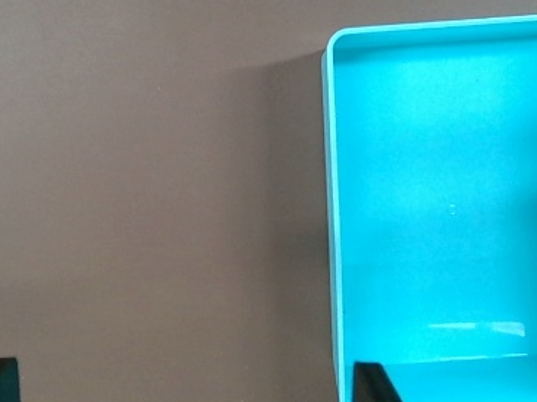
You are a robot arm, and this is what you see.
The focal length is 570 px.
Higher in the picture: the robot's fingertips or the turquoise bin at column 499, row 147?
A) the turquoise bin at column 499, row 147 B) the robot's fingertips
A) the turquoise bin at column 499, row 147
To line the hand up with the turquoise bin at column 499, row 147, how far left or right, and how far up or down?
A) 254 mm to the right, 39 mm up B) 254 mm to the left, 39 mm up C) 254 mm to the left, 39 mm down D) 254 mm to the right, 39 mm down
A) 254 mm to the right, 39 mm up
